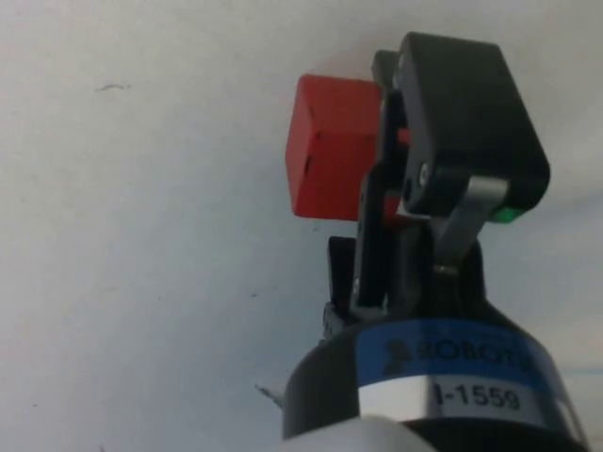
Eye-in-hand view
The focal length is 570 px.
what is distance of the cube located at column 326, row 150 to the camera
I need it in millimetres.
237 millimetres
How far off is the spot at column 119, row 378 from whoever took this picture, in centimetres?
41.3 centimetres
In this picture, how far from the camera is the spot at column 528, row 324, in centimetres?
41.3 centimetres
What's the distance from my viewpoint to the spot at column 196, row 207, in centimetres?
31.6 centimetres
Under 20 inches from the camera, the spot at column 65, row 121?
yes
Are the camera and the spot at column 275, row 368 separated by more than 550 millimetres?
no
